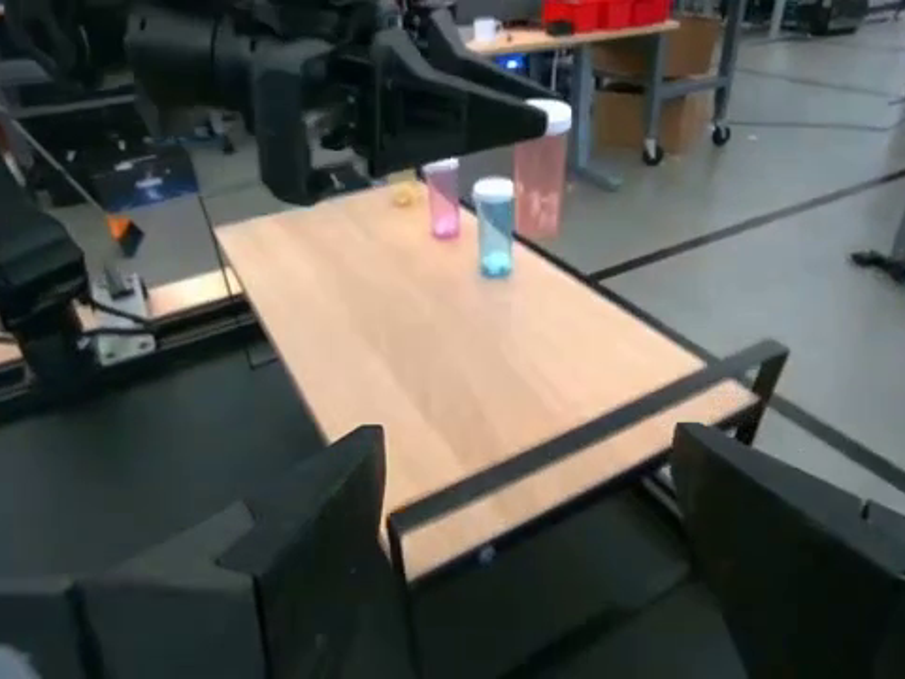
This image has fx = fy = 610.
[INFO] lateral correction for the pink bottle at (442, 198) (mm; use signs: + is right): -31
[INFO] gripper advance to level with the pink bottle at (442, 198) (mm): 379
[INFO] the shelf board at (428, 331) distance from lens (mm): 373
[INFO] the shelf board at (428, 331) L/R: left
